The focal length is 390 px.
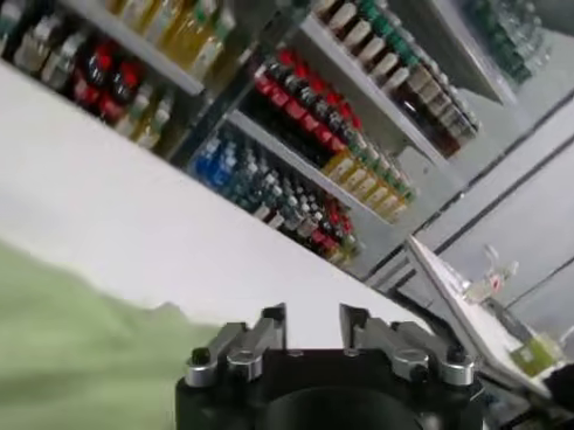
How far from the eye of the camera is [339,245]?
65.61 inches

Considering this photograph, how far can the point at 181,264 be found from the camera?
40.6 cm

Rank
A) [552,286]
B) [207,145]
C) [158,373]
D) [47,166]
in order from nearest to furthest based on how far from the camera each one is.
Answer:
[158,373], [47,166], [207,145], [552,286]

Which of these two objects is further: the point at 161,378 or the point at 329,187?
the point at 329,187

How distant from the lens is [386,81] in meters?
1.35

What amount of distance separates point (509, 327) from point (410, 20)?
1331 mm

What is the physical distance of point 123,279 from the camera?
0.34 meters

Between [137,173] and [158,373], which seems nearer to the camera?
[158,373]

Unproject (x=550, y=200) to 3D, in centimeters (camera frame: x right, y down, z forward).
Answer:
(197.1, -10.9, 283.9)

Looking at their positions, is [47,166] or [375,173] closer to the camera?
[47,166]

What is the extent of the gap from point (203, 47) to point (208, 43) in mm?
17

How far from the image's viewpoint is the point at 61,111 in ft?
1.43

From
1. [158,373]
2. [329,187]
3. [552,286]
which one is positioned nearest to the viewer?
[158,373]

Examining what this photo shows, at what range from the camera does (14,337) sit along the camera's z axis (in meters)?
0.24

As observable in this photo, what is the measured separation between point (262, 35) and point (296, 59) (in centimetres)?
22.8

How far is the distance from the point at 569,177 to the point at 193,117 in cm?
283.1

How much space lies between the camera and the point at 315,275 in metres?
0.62

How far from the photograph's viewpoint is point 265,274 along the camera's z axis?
515 millimetres

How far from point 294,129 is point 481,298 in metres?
0.89

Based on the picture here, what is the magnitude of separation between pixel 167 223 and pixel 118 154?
0.340 ft

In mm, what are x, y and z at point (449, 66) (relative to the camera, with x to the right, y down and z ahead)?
(708, -647, 1669)

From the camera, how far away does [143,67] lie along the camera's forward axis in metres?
1.27

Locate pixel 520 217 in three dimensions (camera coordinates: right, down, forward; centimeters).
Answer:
(178.6, 2.2, 290.0)
